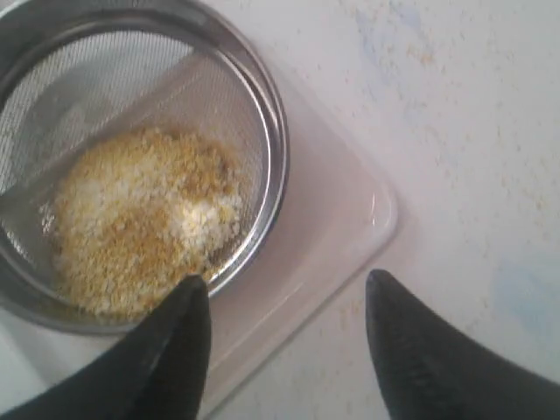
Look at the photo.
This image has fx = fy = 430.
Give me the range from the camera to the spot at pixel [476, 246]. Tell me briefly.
Maybe 315 millimeters.
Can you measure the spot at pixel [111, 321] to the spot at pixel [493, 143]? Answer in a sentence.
My estimate is 293 millimeters.
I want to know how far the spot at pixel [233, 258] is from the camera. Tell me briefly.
Roughly 276 millimeters.
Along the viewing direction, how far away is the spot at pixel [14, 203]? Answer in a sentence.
That's 280 millimeters.
